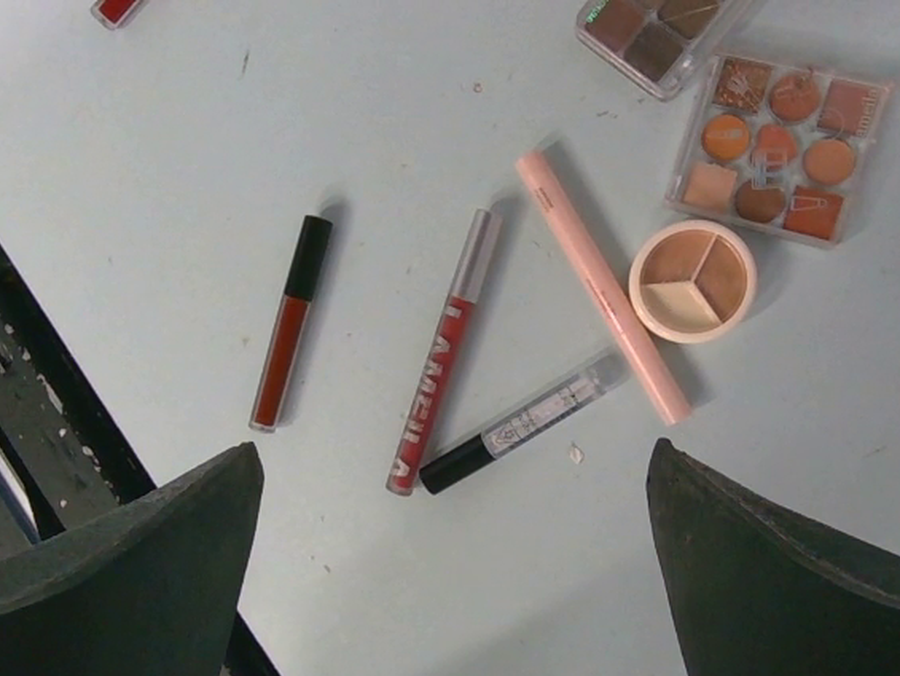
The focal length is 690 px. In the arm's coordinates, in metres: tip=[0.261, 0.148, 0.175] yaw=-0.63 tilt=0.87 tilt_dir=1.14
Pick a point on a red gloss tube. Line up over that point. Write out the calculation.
Red gloss tube: at (469, 279)
Going straight down, the gripper lands at: (531, 406)
Offset right in the image ~ -0.028 m
Offset up in the image ~ 0.055 m
Image right, in the arm's axes = (cos(yaw), sin(yaw)) = (cos(-0.63), sin(-0.63)) = (0.808, -0.589)
Image up, in the arm's axes = (-sin(yaw), cos(yaw)) = (0.589, 0.808)
Move = offset right * image right + offset up * image up = -0.028 * (0.808, -0.589) + 0.055 * (0.589, 0.808) = (0.010, 0.061) m
Target = tip + move = (0.261, 0.148) + (0.010, 0.061) = (0.271, 0.209) m
Length of the move = sqrt(0.010**2 + 0.061**2) = 0.062 m
Lined up before the move (within 0.02 m)? 0.062 >= 0.02, so no
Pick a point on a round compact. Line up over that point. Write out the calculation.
Round compact: at (693, 270)
Going straight down, the gripper lands at: (531, 406)
Offset right in the image ~ 0.066 m
Offset up in the image ~ 0.057 m
Image right, in the arm's axes = (cos(yaw), sin(yaw)) = (cos(-0.63), sin(-0.63)) = (0.808, -0.589)
Image up, in the arm's axes = (-sin(yaw), cos(yaw)) = (0.589, 0.808)
Move = offset right * image right + offset up * image up = 0.066 * (0.808, -0.589) + 0.057 * (0.589, 0.808) = (0.087, 0.007) m
Target = tip + move = (0.261, 0.148) + (0.087, 0.007) = (0.348, 0.155) m
Length of the move = sqrt(0.087**2 + 0.007**2) = 0.087 m
Lined up before the move (within 0.02 m)? 0.087 >= 0.02, so no
